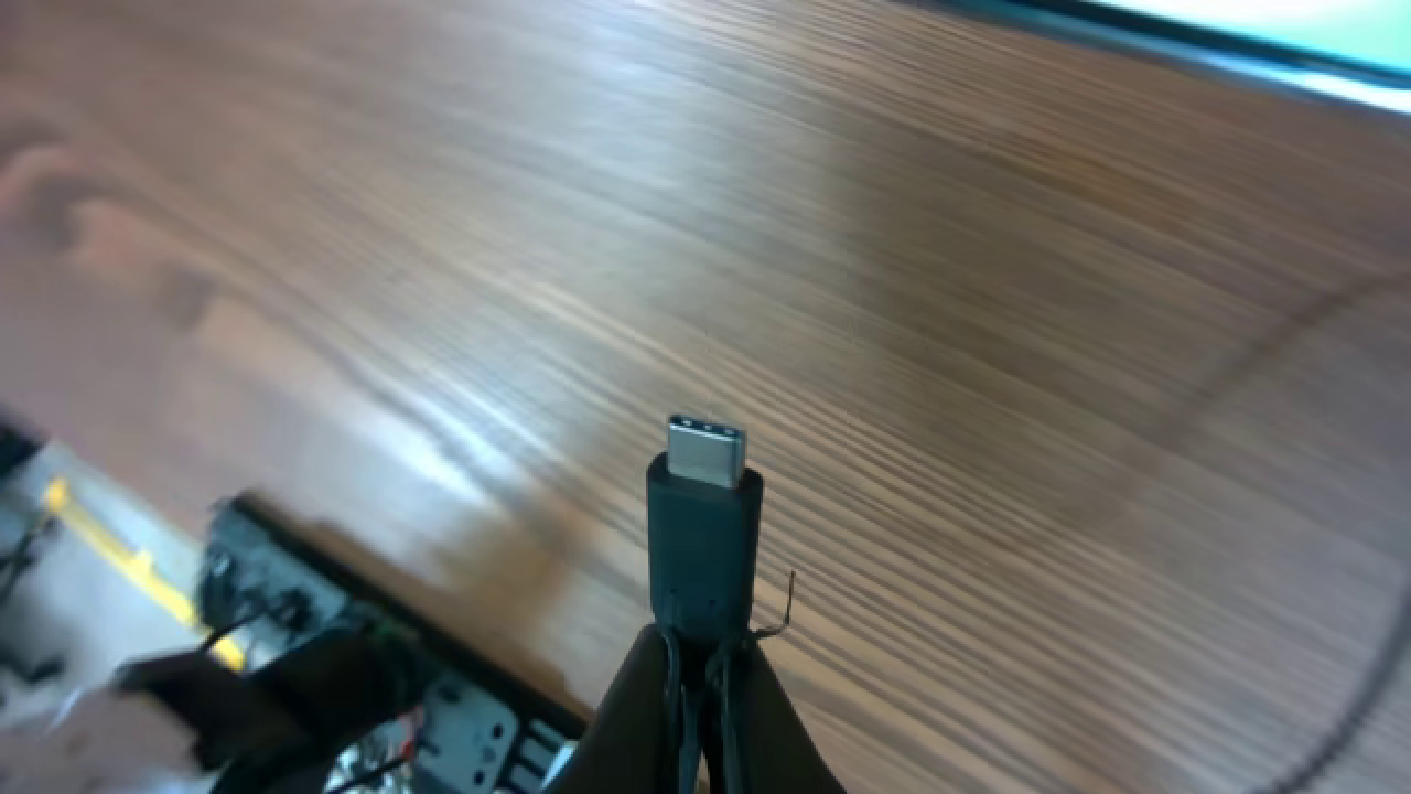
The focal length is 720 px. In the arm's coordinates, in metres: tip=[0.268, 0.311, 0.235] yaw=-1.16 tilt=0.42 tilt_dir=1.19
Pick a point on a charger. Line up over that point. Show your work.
Charger: pixel (706, 530)
Spot straight below the gripper: (860, 403)
Gap right in the image ≈ 0.005 m (measured parallel to the ground, though from here the point appears left of the landing spot)
Gap up in the image ≈ 0.023 m (measured parallel to the ground, though from here the point appears below the landing spot)
Image right, in the arm's axes = (cos(yaw), sin(yaw)) = (cos(-1.16), sin(-1.16)) = (0.399, -0.917)
Image up, in the arm's axes = (-sin(yaw), cos(yaw)) = (0.917, 0.399)
Move = gap right × image right + gap up × image up = 0.005 × (0.399, -0.917) + 0.023 × (0.917, 0.399) = (0.023, 0.005) m
New position = tip + move = (0.268, 0.311) + (0.023, 0.005) = (0.291, 0.316) m
Length of the move = √(0.023² + 0.005²) = 0.024 m
Already lined up (within 0.02 m)? 0.024 ≥ 0.02, so no
